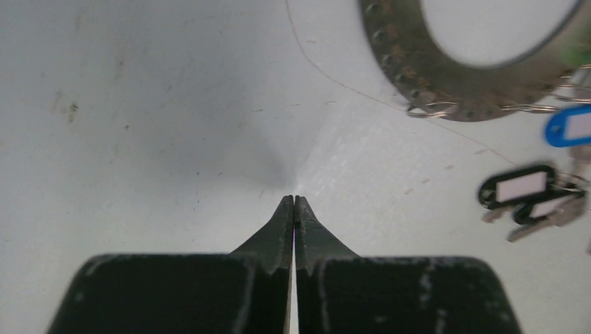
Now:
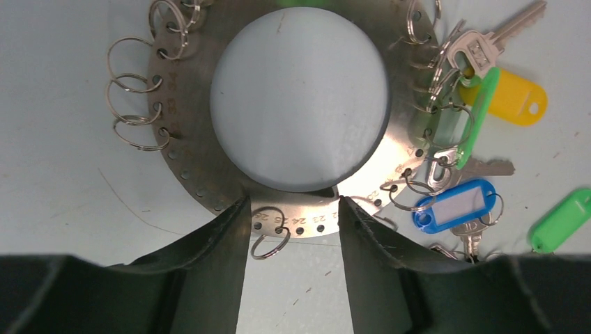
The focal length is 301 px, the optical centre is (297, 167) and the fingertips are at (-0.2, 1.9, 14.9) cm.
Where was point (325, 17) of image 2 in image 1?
out of view
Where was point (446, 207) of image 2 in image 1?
[582, 123]
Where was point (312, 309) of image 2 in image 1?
[419, 203]
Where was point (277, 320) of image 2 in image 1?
[384, 207]
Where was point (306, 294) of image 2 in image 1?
[421, 185]
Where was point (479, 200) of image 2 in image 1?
out of view
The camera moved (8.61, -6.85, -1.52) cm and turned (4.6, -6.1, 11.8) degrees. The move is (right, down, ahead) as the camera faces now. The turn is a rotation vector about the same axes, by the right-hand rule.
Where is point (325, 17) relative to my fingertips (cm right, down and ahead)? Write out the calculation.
In image 1: out of view, so can't triangulate
Depth ≈ 13.5 cm
Right of the camera = (x - centre x) * depth / focal length = (325 - 297) * 13.5 / 301 = 1.3 cm
Down from the camera = (y - centre y) * depth / focal length = (17 - 167) * 13.5 / 301 = -6.7 cm
Offset = (right, down, depth) - fingertips = (1.3, -6.7, 13.5) - (-0.2, 1.9, 14.9) = (1.5, -8.6, -1.4) cm
Would closing now pinch that exact spot? no
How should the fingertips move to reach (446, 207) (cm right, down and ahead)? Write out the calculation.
In image 1: (582, 123)
Lens distortion: small
Corrected for the turn = (582, 123) rotated by (-4.6, 6.1, -11.8) degrees = (629, 78)
Shift in x = 629 - 446 = 183 px
Pixels from centre = 629 - 297 = 332 px
Depth = (focal length * move right - pixels from centre * move ahead) / shift = (301 * 8.61 - 332 * (-1.52)) / 183 = (2591.61 - (-504.64)) / 183 = 3096.25 / 183 = 16.9 cm
Right of the camera = (x - centre x) * depth / focal length = (446 - 297) * 16.9 / 301 = 8.4 cm
Down from the camera = (y - centre y) * depth / focal length = (207 - 167) * 16.9 / 301 = 2.2 cm
Offset = (right, down, depth) - fingertips = (8.4, 2.2, 16.9) - (-0.2, 1.9, 14.9) = (8.6, 0.3, 2.0) cm
Would closing now pinch that exact spot? no
